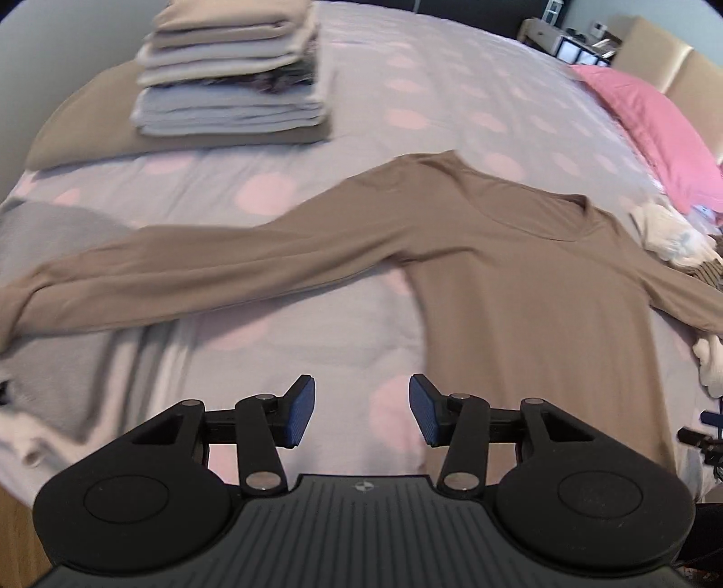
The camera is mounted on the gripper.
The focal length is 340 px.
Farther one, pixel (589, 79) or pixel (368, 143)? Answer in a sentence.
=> Pixel (589, 79) sits farther back.
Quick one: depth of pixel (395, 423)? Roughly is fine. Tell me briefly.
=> Roughly 27 cm from the viewpoint.
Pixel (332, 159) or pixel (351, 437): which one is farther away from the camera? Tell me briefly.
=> Farther: pixel (332, 159)
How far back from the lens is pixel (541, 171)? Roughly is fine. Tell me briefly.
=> About 49 cm from the camera.
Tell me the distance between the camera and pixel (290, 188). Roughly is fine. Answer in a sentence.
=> Its depth is about 37 cm.
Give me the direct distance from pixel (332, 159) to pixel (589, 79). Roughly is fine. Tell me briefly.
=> 118 cm
